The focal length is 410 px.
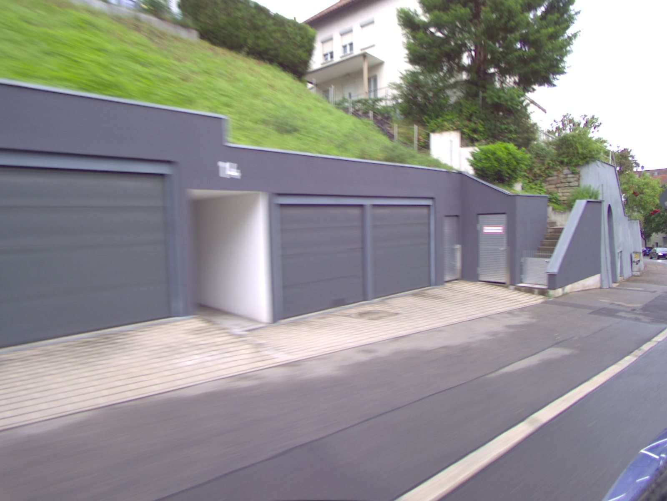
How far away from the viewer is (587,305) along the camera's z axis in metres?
9.60

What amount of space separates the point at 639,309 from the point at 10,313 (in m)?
11.7

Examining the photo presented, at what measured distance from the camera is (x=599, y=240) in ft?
43.1

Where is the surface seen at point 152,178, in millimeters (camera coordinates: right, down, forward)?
(-2852, -1090, 6432)

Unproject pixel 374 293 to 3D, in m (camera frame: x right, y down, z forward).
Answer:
(0.99, 1.00, 10.13)

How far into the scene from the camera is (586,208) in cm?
1224

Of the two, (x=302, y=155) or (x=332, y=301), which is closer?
(x=302, y=155)

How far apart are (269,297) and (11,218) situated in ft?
13.7

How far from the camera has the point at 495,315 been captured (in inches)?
320

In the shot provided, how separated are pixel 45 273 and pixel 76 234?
0.64 meters

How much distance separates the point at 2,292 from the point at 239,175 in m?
3.80

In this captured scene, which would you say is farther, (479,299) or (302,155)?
(479,299)

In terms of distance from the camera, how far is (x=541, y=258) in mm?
11603

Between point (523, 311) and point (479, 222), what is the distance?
14.0ft

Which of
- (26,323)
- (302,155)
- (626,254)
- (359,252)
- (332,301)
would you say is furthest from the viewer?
(626,254)

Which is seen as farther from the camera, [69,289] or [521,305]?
[521,305]

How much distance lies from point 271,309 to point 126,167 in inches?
138

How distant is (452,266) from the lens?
12.6m

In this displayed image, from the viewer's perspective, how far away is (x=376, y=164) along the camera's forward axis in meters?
9.90

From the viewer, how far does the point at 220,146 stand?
708cm

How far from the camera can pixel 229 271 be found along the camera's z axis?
895 centimetres

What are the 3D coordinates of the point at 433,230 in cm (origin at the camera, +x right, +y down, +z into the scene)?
(282, -54, 1174)

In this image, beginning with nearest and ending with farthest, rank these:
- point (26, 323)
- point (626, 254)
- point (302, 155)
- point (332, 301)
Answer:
point (26, 323), point (302, 155), point (332, 301), point (626, 254)
